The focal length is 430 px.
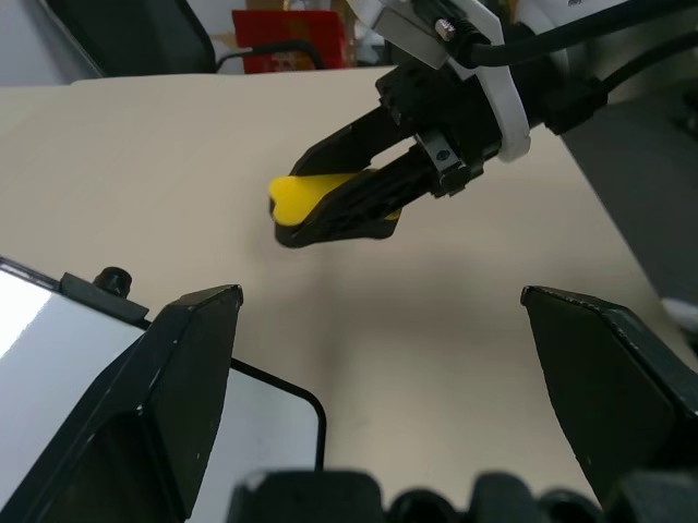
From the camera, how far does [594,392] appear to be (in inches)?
2.96

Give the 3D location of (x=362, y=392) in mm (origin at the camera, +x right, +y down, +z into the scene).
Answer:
(7, 72, 239)

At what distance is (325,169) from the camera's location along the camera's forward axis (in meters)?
0.224

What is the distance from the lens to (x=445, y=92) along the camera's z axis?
181mm

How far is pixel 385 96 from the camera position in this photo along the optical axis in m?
0.200

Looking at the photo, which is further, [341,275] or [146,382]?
[341,275]

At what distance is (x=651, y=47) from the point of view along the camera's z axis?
174 millimetres

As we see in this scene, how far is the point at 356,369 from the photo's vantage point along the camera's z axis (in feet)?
0.819

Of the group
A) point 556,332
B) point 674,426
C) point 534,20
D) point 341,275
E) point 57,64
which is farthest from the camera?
point 57,64

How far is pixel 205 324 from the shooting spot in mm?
80

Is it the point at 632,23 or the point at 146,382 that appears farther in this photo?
the point at 632,23

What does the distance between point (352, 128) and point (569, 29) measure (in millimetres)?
109

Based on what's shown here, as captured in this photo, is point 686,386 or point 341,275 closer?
point 686,386

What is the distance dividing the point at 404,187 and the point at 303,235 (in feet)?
0.175

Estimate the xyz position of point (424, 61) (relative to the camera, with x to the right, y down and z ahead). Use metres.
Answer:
(0.031, -0.084, 0.177)

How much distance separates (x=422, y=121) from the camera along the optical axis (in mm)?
186

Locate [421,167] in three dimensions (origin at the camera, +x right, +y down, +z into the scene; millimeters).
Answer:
(32, -43, 193)

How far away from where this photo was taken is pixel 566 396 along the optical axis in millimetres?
85

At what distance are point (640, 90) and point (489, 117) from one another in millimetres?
69

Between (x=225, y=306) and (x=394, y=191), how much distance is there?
0.399 ft

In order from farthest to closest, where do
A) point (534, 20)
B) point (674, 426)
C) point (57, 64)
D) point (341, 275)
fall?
1. point (57, 64)
2. point (341, 275)
3. point (534, 20)
4. point (674, 426)

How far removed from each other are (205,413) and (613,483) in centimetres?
7.1

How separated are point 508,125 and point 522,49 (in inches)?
2.21
